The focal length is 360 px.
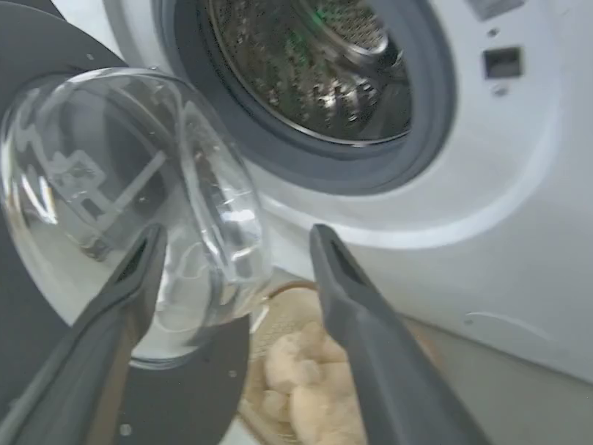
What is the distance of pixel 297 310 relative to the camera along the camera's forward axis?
66.3 centimetres

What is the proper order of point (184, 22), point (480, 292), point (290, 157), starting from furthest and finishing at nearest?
point (290, 157) > point (480, 292) > point (184, 22)

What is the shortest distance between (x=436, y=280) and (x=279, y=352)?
261 millimetres

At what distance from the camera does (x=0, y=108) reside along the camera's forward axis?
21.0 centimetres

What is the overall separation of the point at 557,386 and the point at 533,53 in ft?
1.60

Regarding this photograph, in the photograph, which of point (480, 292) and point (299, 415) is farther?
point (299, 415)

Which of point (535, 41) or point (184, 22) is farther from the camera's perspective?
point (184, 22)

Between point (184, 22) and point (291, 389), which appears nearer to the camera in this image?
point (184, 22)

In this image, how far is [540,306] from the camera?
1.383 ft

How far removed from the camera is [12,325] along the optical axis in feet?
0.59

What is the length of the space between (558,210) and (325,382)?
36.6cm

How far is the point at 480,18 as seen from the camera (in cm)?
24.0

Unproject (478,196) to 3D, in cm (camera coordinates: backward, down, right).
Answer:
(-36.1, -2.4, 16.3)

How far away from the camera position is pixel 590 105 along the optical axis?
0.23 meters

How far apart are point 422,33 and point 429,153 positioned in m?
0.12

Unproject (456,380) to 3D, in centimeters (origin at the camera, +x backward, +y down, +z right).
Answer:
(-58.5, 23.4, 23.4)

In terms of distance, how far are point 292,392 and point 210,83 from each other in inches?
18.64

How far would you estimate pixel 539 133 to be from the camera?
281 mm

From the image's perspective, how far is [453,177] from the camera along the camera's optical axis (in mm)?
362

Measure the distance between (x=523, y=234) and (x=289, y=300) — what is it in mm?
383

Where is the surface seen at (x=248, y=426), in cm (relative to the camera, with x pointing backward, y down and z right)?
(-51.7, 29.2, -6.8)

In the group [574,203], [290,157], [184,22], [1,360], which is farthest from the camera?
[290,157]

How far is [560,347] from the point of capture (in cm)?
47.5
